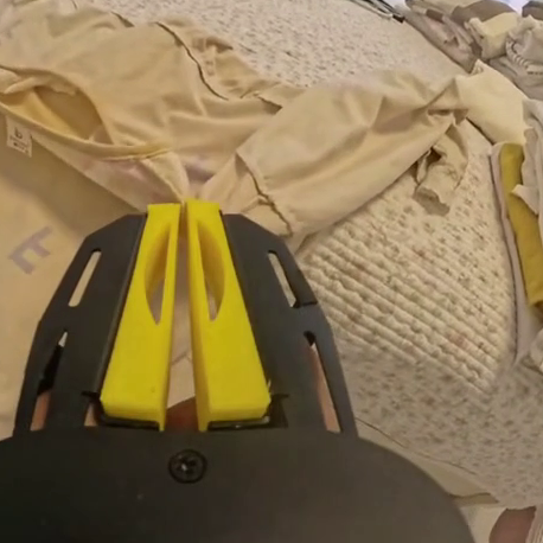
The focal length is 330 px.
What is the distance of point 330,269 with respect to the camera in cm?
31.3

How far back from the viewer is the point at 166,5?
455mm

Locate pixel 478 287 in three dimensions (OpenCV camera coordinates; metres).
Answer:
(0.229, 0.025, 0.343)

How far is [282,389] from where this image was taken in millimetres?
70

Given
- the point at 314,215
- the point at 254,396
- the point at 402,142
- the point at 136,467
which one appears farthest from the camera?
the point at 402,142

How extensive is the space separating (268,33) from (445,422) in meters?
0.654

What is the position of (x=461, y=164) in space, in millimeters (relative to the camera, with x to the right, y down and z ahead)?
(271, -133, 421)

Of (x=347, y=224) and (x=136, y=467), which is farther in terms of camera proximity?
(x=347, y=224)

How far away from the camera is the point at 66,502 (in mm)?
40

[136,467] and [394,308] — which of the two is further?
[394,308]

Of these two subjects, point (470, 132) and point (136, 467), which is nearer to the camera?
point (136, 467)

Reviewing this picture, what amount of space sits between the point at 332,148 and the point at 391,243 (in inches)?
4.29

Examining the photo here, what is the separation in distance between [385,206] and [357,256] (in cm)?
7.2

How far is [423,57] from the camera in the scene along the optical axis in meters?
0.799

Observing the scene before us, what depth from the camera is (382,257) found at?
0.321 m

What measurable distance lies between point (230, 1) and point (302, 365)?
2.518ft

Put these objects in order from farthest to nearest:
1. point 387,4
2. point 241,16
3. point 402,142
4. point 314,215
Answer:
point 387,4, point 241,16, point 402,142, point 314,215

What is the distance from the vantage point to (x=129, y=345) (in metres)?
0.069

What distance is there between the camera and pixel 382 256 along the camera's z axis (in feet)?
1.053

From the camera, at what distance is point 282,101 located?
32.0cm

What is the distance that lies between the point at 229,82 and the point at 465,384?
41.7 centimetres

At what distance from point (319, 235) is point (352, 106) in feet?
0.509

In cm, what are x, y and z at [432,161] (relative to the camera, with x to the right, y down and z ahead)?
(21.0, -12.8, 39.5)
